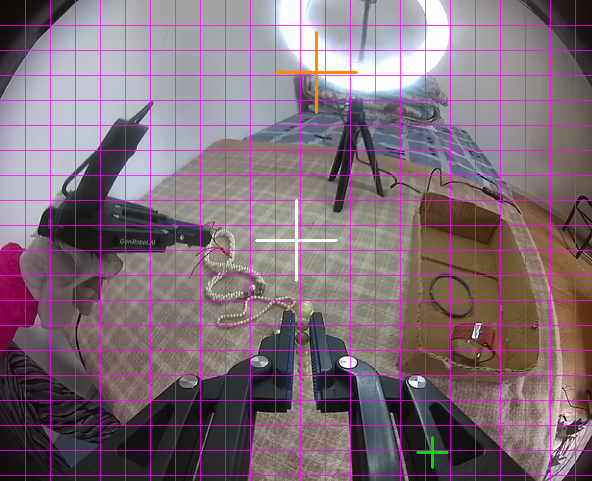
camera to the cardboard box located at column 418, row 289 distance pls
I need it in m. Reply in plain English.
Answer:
The distance between the camera and the cardboard box located at column 418, row 289 comes out to 0.197 meters.
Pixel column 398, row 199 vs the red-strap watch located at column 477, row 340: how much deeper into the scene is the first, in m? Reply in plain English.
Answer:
Pixel column 398, row 199 is farther from the camera than the red-strap watch located at column 477, row 340 by 0.257 meters.
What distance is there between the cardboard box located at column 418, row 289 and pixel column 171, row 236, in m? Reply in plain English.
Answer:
The estimated distance from pixel column 171, row 236 to the cardboard box located at column 418, row 289 is 0.233 meters.
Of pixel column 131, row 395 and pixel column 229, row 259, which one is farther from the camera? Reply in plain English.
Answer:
Of pixel column 229, row 259 and pixel column 131, row 395, the one farther from the camera is pixel column 229, row 259.
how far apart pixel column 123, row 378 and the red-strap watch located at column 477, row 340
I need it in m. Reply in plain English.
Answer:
A string stretched from pixel column 123, row 378 to the red-strap watch located at column 477, row 340 would measure 0.404 meters.
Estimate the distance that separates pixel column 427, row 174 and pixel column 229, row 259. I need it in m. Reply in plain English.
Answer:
distance from pixel column 427, row 174 to pixel column 229, row 259 is roughly 0.507 meters
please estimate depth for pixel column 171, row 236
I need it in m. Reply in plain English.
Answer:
Pixel column 171, row 236 is at a depth of 0.177 meters.
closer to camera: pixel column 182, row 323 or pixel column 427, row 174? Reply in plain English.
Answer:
Of pixel column 182, row 323 and pixel column 427, row 174, the shallower in depth is pixel column 182, row 323.
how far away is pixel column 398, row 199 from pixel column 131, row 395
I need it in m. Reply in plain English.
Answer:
Straight-line distance, pixel column 131, row 395 to pixel column 398, row 199: 0.539 meters.
